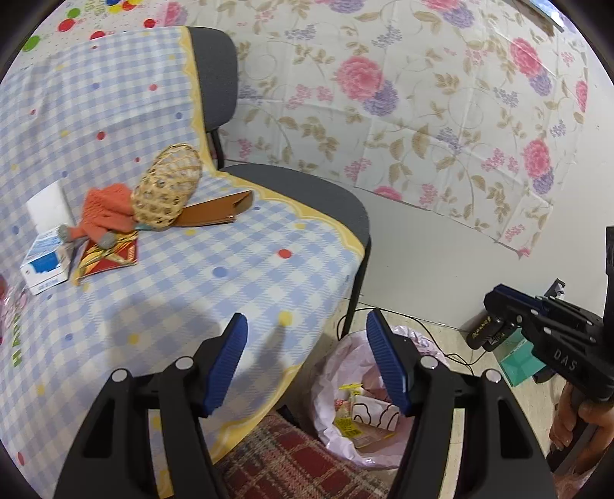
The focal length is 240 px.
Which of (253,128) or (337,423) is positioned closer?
(337,423)

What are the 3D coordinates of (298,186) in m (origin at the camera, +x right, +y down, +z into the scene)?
(-0.013, -0.121, 0.382)

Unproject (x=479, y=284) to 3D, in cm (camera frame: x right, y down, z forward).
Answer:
(56.4, 8.3, 61.4)

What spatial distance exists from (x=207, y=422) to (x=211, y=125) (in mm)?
501

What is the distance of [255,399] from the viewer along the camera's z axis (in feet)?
0.581

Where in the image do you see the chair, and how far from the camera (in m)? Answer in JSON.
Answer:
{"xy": [291, 191], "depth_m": 0.365}

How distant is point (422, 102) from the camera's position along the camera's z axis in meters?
0.390

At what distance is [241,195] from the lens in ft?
1.004

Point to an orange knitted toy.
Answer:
[103,214]

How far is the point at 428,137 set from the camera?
1.433ft

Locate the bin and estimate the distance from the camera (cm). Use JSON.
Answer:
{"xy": [338, 368], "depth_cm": 36.6}

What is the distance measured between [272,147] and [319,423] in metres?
0.608

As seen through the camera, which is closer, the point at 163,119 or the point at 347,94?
the point at 163,119

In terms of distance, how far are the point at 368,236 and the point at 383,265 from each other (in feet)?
1.260

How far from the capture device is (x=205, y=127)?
0.399 meters

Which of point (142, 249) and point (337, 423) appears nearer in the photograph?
point (142, 249)

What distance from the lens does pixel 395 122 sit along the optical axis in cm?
44.1

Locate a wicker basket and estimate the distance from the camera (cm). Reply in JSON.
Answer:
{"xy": [166, 191], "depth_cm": 22.4}

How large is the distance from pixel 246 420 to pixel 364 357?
1.086 ft

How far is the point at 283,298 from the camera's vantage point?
21.5 centimetres

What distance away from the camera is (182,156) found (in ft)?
0.914
